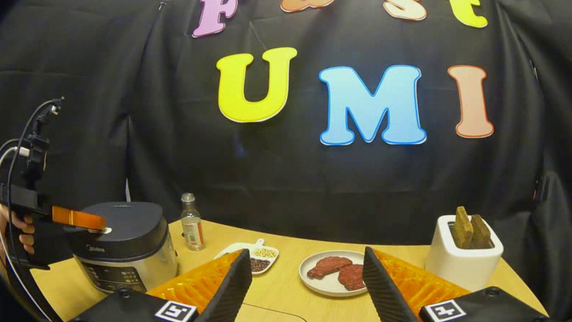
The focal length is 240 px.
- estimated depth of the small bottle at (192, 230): 636 millimetres
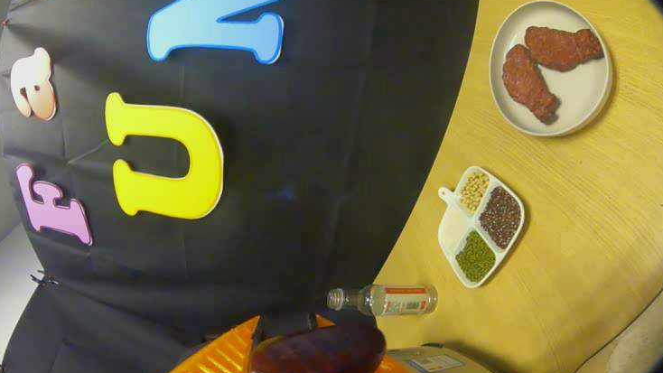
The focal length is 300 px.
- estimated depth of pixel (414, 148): 571 millimetres
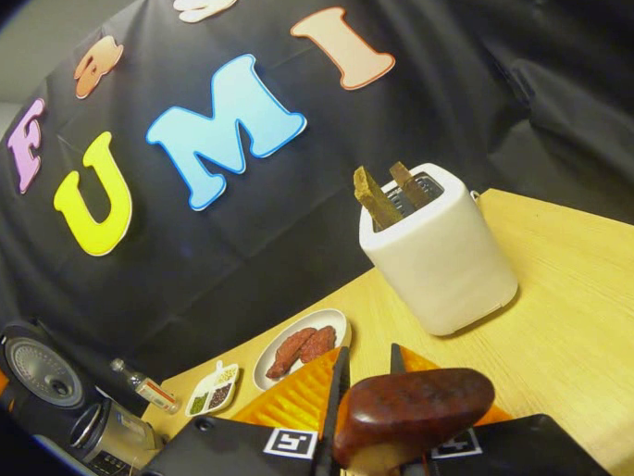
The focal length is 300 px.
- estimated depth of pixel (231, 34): 600 millimetres
